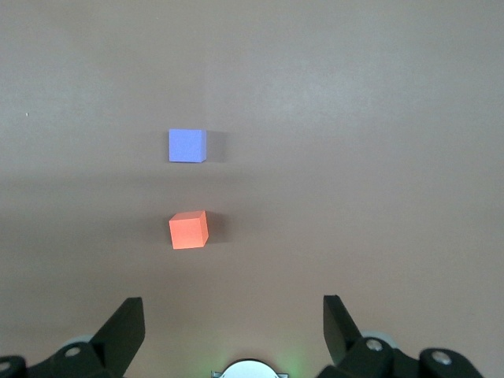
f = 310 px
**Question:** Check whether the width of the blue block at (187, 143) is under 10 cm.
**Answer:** Yes

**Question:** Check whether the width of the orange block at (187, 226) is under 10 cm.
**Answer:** Yes

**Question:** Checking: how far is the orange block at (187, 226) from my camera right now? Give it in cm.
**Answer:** 60.1 cm

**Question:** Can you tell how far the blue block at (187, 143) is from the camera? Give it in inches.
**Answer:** 22.4 in

